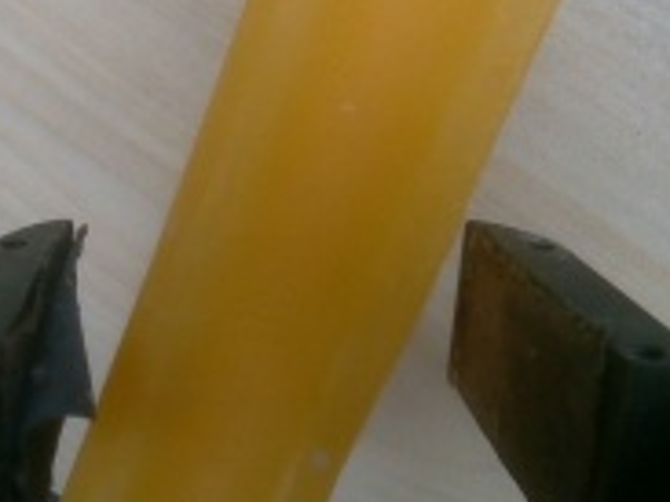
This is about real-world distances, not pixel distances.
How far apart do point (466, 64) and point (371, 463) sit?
9.2 cm

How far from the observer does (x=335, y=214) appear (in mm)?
103

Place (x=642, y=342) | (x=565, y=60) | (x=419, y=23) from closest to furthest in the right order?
(x=642, y=342) → (x=419, y=23) → (x=565, y=60)

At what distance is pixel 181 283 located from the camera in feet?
0.283

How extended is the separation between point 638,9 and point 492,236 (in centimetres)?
6.3

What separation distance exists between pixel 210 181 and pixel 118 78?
7.6 cm

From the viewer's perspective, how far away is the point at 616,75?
0.147 metres

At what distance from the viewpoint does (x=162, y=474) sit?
8.8 centimetres

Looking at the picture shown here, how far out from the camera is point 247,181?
3.53 inches

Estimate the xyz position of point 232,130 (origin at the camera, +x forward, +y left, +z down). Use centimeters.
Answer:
(8.4, 1.1, -1.3)

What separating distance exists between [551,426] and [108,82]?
104 mm

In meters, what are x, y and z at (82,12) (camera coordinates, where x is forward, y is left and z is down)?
(0.148, 0.049, -0.046)

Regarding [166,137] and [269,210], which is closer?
[269,210]

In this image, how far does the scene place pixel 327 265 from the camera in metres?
0.105

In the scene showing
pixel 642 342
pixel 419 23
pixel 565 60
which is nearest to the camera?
pixel 642 342

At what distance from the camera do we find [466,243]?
4.71 inches

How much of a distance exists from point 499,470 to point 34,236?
10.7 centimetres

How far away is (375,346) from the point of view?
0.090 metres

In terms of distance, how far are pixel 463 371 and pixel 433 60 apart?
1.80 inches

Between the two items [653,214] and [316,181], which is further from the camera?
[653,214]

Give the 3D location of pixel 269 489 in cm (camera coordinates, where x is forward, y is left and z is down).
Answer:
(9.5, 0.8, 2.8)

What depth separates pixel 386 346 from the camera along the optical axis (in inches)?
3.54

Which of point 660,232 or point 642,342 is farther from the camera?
point 660,232
